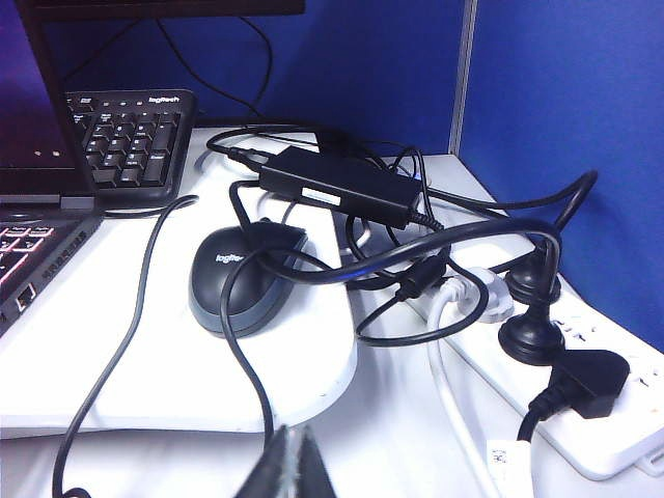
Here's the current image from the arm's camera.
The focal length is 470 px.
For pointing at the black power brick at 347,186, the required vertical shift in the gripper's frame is down.
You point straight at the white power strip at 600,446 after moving 13.5 centimetres right and 12.2 centimetres down.
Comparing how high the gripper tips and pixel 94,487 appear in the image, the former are higher.
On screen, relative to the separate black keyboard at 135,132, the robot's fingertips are lower.
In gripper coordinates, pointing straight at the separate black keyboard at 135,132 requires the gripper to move down.
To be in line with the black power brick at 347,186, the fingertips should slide 1.0 centimetres right.
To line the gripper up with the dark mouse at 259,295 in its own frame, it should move 3.6 centimetres left and 7.1 centimetres down.
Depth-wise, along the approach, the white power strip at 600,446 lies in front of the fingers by 8.7 centimetres.
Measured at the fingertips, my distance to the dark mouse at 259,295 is 15.9 centimetres.
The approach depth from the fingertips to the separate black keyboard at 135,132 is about 35.6 centimetres.
